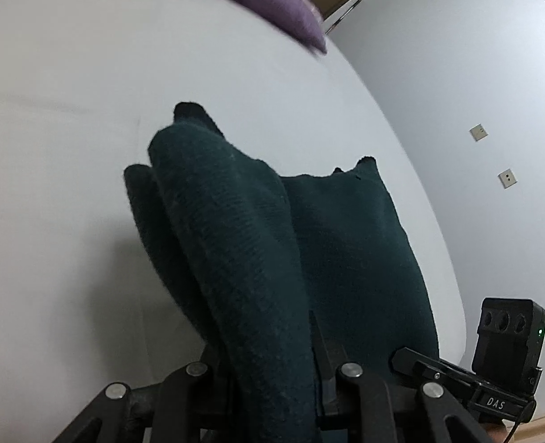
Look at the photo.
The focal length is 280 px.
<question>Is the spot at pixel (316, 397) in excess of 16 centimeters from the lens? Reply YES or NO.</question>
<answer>NO</answer>
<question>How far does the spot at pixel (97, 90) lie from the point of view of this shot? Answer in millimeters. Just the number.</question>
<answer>214</answer>
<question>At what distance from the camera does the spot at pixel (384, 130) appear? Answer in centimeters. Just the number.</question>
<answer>84.1</answer>
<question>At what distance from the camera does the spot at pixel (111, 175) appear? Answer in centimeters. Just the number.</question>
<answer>19.2</answer>
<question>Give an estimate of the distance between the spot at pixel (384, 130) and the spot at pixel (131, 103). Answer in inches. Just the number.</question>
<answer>32.3</answer>
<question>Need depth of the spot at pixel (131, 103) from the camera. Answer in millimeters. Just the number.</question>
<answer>237</answer>
